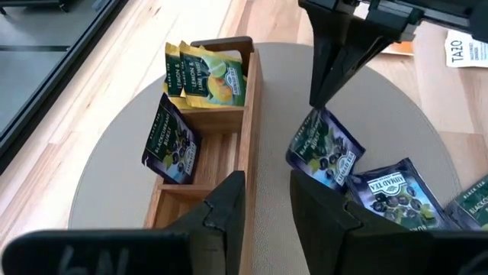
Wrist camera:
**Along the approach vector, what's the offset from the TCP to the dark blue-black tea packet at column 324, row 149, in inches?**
Approximately 4.0 in.

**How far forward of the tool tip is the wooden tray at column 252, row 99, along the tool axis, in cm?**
Approximately 14.1 cm.

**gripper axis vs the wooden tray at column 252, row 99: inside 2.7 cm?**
Yep.

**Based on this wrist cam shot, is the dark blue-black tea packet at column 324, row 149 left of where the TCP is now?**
Nope.

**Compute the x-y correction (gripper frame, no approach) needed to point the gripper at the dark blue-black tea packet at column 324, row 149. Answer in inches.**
2.3 in to the right, then 1.0 in down.

